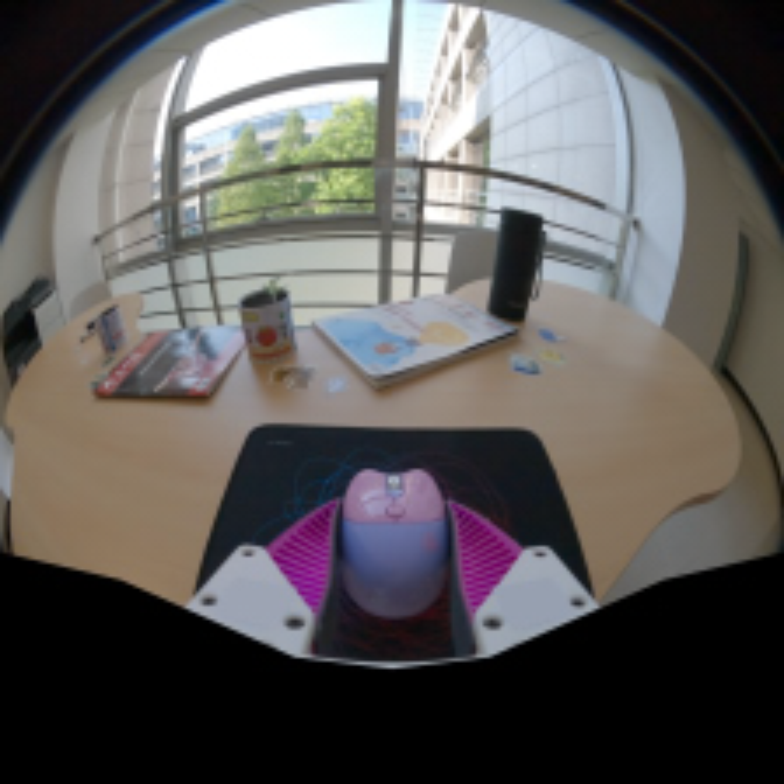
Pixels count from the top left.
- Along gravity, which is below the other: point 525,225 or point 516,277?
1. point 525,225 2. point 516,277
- 2.
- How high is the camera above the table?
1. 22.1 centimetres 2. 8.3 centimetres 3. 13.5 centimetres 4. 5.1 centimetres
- 1.
